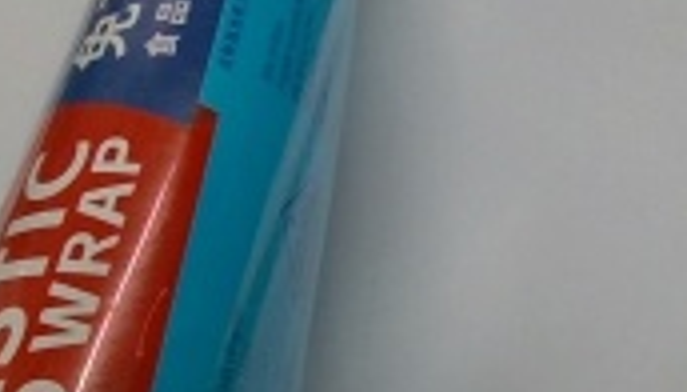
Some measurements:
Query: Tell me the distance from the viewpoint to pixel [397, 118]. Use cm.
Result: approx. 21.4 centimeters
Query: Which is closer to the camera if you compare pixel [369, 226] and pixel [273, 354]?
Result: pixel [273, 354]
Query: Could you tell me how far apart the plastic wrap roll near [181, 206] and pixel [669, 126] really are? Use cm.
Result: approx. 12.0 centimeters
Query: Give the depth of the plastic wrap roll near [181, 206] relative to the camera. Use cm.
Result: approx. 13.3 centimeters
